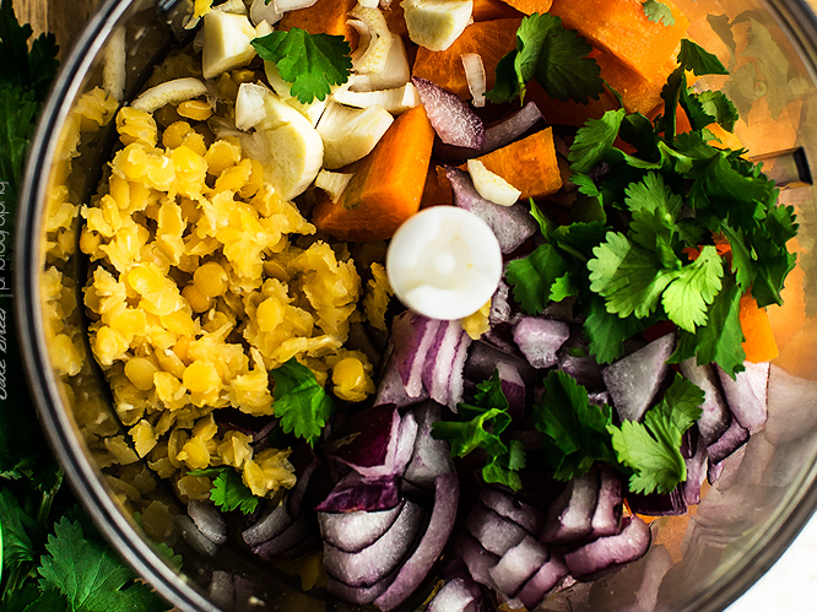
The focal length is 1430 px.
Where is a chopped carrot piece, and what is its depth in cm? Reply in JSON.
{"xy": [382, 184], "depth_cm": 21.9}
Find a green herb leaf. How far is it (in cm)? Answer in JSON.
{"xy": [99, 586], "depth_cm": 23.6}
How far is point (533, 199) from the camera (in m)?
0.220
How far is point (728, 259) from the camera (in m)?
0.219
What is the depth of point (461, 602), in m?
0.222
